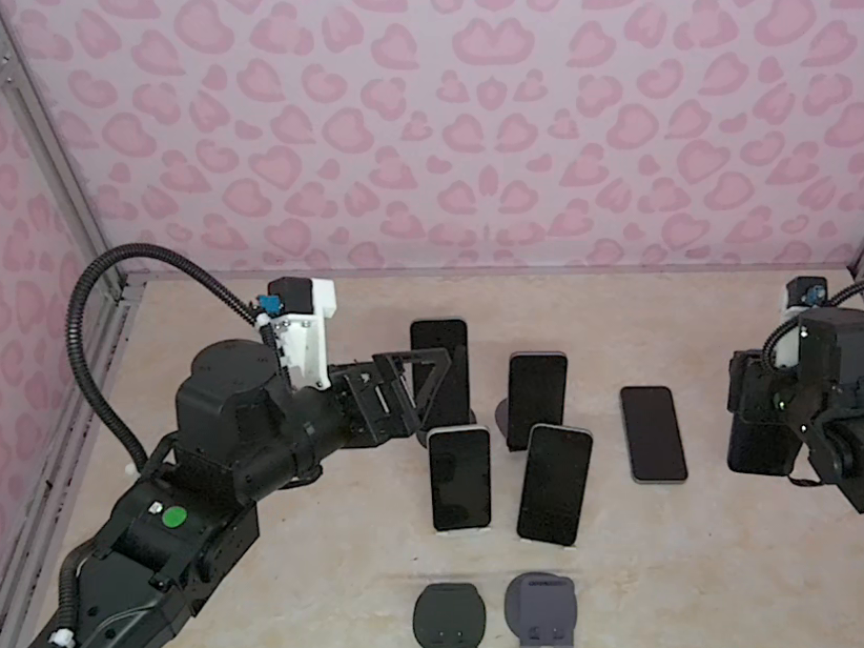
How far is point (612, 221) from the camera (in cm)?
119.6
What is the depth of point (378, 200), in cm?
116.2
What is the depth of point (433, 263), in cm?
125.2
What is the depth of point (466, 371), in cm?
96.7
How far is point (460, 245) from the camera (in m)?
1.230
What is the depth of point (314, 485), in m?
0.630
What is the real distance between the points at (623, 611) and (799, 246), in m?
0.675
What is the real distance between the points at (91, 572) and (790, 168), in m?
1.036
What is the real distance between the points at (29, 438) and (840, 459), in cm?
96.7
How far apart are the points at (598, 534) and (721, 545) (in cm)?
14.8
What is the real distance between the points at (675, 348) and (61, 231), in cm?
90.2
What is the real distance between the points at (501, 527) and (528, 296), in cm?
39.2
